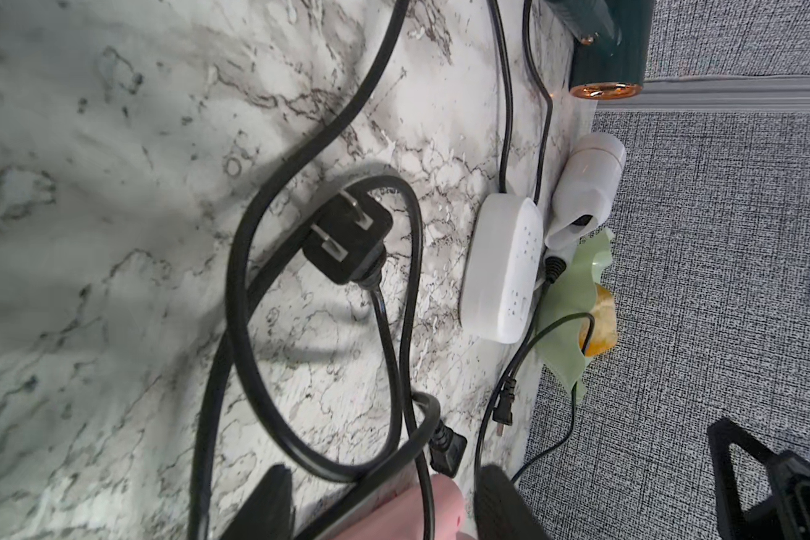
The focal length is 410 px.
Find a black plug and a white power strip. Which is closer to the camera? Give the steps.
Black plug: at (350, 228), depth ≈ 13.1 cm
White power strip: at (507, 236), depth ≈ 26.2 cm
Depths: 13.1 < 26.2
Closer: black plug
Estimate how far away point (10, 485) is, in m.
0.08
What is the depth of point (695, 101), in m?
0.69
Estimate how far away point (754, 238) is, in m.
0.63
